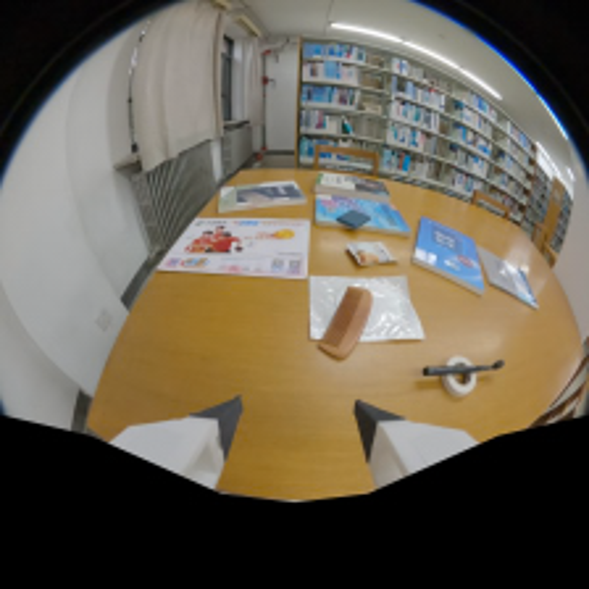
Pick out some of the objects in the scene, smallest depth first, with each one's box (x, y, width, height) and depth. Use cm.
white tape roll: [442, 358, 34, 39]; 25.3 cm
clear plastic bag: [310, 276, 113, 66]; 35.6 cm
brown wooden comb: [318, 287, 55, 73]; 35.8 cm
small snack packet: [347, 242, 50, 24]; 46.4 cm
magazine: [158, 218, 152, 61]; 48.2 cm
blue book: [413, 218, 71, 76]; 50.5 cm
dark blue square object: [337, 210, 34, 19]; 55.6 cm
blue book: [316, 195, 94, 42]; 58.0 cm
magazine: [218, 181, 90, 32]; 68.1 cm
magazine: [316, 174, 73, 28]; 71.9 cm

